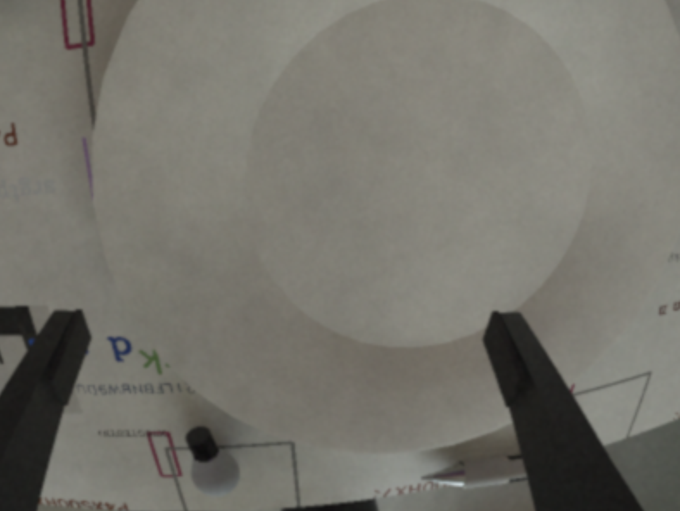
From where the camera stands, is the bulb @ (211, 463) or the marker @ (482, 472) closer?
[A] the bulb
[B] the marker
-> A
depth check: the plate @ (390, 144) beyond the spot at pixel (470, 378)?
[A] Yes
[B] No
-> B
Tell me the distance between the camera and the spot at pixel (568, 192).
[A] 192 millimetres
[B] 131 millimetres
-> A
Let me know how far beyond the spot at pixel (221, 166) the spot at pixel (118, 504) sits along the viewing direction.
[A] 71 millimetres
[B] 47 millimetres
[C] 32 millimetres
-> A
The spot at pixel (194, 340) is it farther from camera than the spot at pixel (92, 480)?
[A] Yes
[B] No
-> B
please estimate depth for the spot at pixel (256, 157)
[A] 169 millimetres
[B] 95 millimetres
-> A
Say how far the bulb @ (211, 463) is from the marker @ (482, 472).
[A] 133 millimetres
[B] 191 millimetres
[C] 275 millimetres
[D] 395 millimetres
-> A
